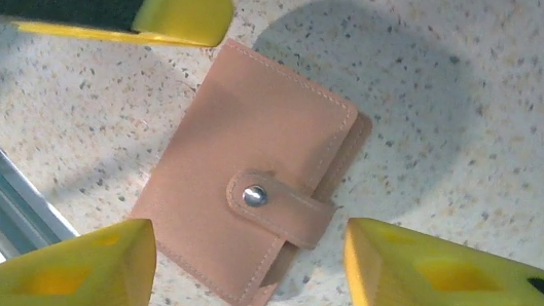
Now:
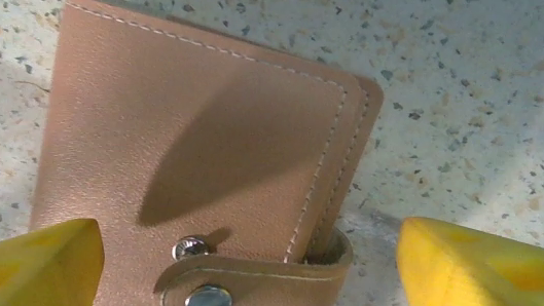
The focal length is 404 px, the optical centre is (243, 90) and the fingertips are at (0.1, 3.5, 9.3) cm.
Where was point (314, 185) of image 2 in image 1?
[324, 156]
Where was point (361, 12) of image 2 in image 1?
[369, 82]
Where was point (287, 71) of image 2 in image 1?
[323, 95]
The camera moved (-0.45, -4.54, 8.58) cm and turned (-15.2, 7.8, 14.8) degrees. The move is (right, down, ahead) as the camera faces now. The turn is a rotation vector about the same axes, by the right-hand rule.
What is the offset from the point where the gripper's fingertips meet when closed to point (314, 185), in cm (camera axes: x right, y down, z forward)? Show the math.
Same point in image 1: (324, 156)
Lens distortion: small
With the camera's turn undone = (324, 156) rotated by (15.2, -7.8, -14.8) degrees = (268, 33)
Parallax in y = 33 − 185 = -152 px
Pixels from centre = 33 − 90 = -57 px
Depth = (focal length × move down − pixels from centre × move ahead) ÷ parallax = (404 × (-4.54) − (-57) × 8.58) ÷ (-152) = (-1834.16 − (-489.06)) ÷ (-152) = -1345.1 ÷ (-152) = 8.8 cm
Right of the camera = (x − centre x) × depth ÷ focal length = (314 − 243) × 8.8 ÷ 404 = 1.5 cm
Down from the camera = (y − centre y) × depth ÷ focal length = (185 − 90) × 8.8 ÷ 404 = 2.1 cm
Offset = (right, down, depth) − fingertips = (1.5, 2.1, 8.8) − (0.1, 3.5, 9.3) = (1.4, -1.4, -0.5) cm
Between the fingers? maybe
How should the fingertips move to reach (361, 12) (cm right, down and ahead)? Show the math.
Same point in image 1: (369, 82)
Lens distortion: small
With the camera's turn undone = (369, 82) rotated by (15.2, -7.8, -14.8) degrees = (296, -51)
Parallax in x = 296 − 361 = -65 px
Pixels from centre = 296 − 243 = 53 px
Depth = (focal length × move right − pixels from centre × move ahead) ÷ parallax = (404 × (-0.45) − 53 × 8.58) ÷ (-65) = (-181.8 − 454.74) ÷ (-65) = -636.54 ÷ (-65) = 9.8 cm
Right of the camera = (x − centre x) × depth ÷ focal length = (361 − 243) × 9.8 ÷ 404 = 2.9 cm
Down from the camera = (y − centre y) × depth ÷ focal length = (12 − 90) × 9.8 ÷ 404 = -1.9 cm
Offset = (right, down, depth) − fingertips = (2.9, -1.9, 9.8) − (0.1, 3.5, 9.3) = (2.8, -5.4, 0.5) cm
Between the fingers? no
